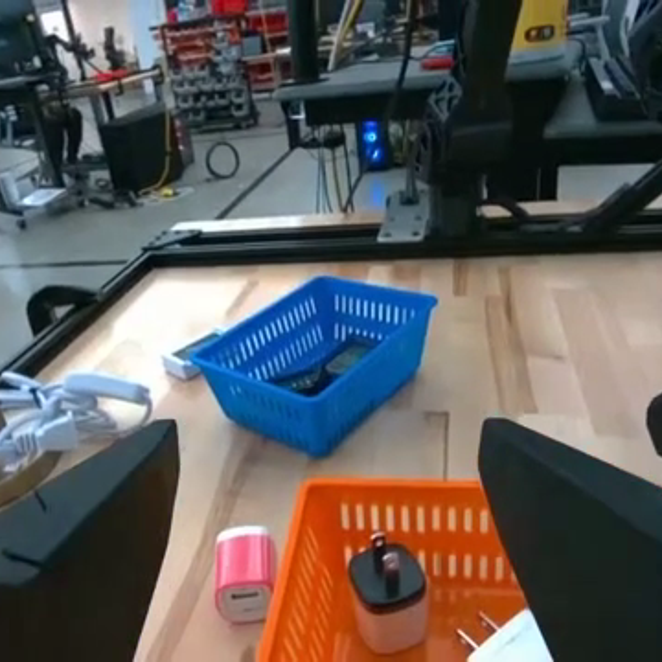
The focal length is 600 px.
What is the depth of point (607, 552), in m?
0.071
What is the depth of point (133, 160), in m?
4.465
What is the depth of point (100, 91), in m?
4.549
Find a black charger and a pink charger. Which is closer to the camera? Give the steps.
Black charger: at (385, 574), depth ≈ 24.9 cm
Pink charger: at (243, 570), depth ≈ 27.6 cm
Compare the depths: 24.9 < 27.6
Closer to the camera: black charger
